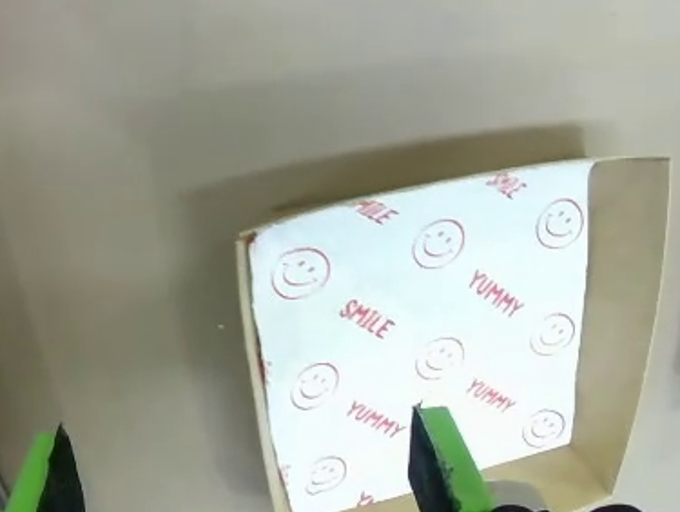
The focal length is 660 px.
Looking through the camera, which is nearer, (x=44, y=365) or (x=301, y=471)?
(x=44, y=365)

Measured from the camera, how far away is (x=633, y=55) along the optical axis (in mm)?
205

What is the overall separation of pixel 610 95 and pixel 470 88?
5.5 cm

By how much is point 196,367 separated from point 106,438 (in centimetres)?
4.4

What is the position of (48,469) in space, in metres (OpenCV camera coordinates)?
(-0.054, 0.041, 0.110)

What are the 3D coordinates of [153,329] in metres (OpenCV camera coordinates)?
(-0.058, 0.024, 0.201)

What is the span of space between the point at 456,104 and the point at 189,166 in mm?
82

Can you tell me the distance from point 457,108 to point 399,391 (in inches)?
3.97

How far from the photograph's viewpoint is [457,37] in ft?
0.61

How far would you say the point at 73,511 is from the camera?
11.8cm

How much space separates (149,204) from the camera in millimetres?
184

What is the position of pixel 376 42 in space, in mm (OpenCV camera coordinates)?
(11, -61, 182)

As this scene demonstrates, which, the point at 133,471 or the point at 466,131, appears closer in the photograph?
the point at 466,131

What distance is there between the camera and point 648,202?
20.0 cm

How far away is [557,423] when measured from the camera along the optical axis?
25.8 centimetres

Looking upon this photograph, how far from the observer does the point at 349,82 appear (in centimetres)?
18.5

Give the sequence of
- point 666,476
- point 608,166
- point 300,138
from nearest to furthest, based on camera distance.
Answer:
point 300,138, point 608,166, point 666,476

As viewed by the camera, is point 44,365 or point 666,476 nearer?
point 44,365

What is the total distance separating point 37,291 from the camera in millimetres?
186

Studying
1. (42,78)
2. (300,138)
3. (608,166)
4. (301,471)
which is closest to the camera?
(42,78)

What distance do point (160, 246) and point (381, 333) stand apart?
0.08m

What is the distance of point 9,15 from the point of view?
0.15 metres

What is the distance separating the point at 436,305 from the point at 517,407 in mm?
64
